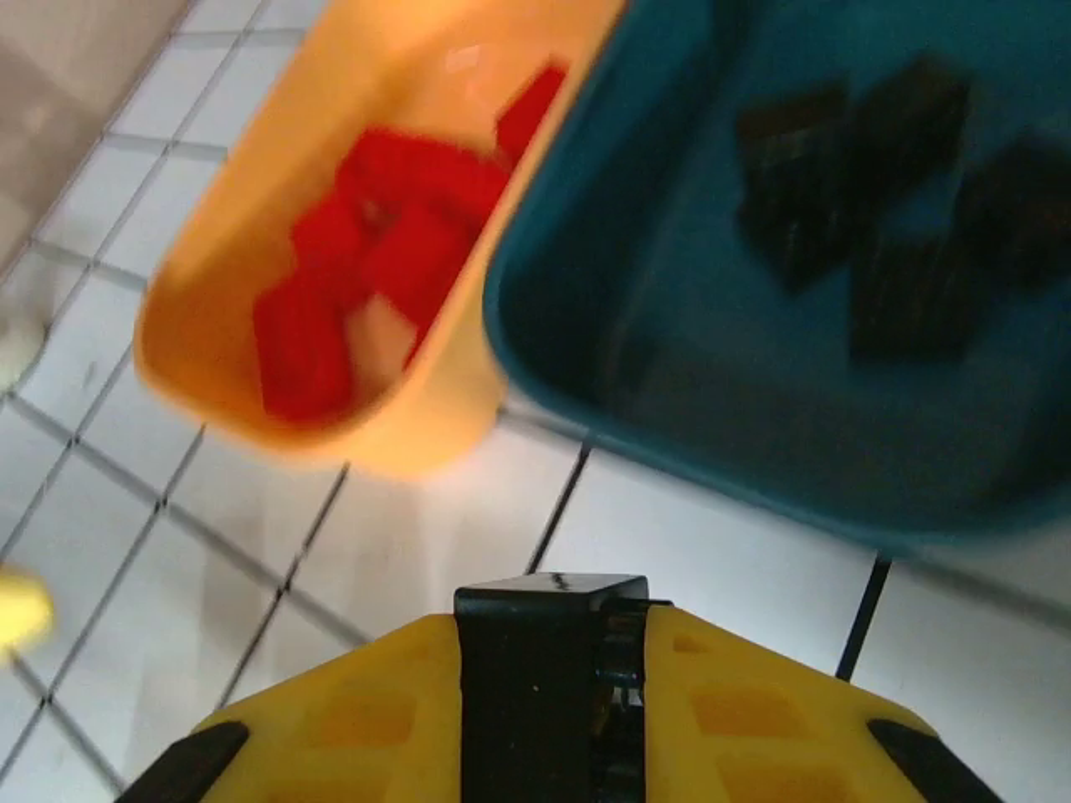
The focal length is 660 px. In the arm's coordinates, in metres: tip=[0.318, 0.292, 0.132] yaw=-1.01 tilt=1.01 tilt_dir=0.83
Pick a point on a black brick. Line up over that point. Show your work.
Black brick: at (549, 670)
Spot straight below the gripper: (549, 652)
Error right in the picture ≈ 0.008 m
Error up in the picture ≈ -0.005 m
Picture right, in the arm's axes = (cos(yaw), sin(yaw)) = (cos(-1.01), sin(-1.01)) = (0.532, -0.847)
Picture up, in the arm's axes = (-sin(yaw), cos(yaw)) = (0.847, 0.532)
Move = error right × picture right + error up × picture up = 0.008 × (0.532, -0.847) + (-0.005) × (0.847, 0.532) = (0.000, -0.009) m
Target = tip + move = (0.318, 0.292) + (0.000, -0.009) = (0.318, 0.283) m
Distance to move = √(0.000² + (-0.009)²) = 0.009 m
Lined up already (within 0.02 m)? 0.009 < 0.02, so yes
